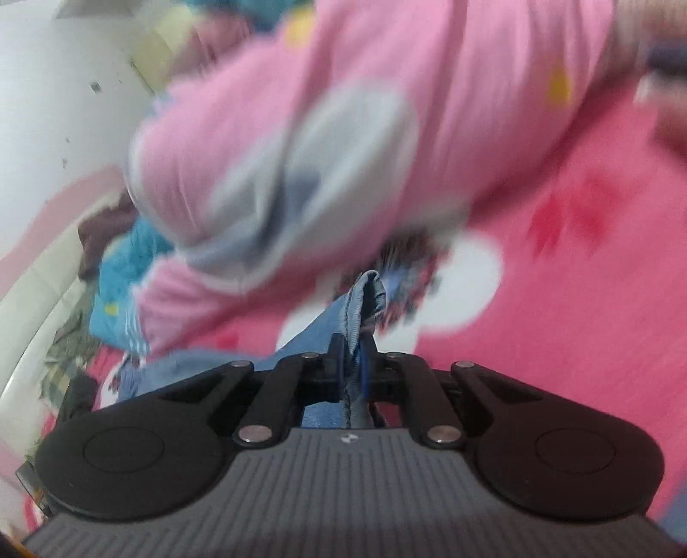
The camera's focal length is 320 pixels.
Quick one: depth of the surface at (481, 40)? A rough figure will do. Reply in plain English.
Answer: In camera coordinates, the surface at (481, 40) has a depth of 9 inches.
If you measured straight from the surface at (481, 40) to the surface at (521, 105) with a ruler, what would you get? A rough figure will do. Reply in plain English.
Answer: Measured in 3D, the distance from the surface at (481, 40) to the surface at (521, 105) is 3 inches.
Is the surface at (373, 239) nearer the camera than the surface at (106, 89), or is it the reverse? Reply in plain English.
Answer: When the surface at (373, 239) and the surface at (106, 89) are compared by distance to the camera, the closer is the surface at (373, 239).
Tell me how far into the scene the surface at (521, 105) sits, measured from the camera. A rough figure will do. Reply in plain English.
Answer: The camera depth at the surface at (521, 105) is 9 inches.
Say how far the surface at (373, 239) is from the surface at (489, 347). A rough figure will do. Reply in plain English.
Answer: The distance from the surface at (373, 239) to the surface at (489, 347) is 6 inches.
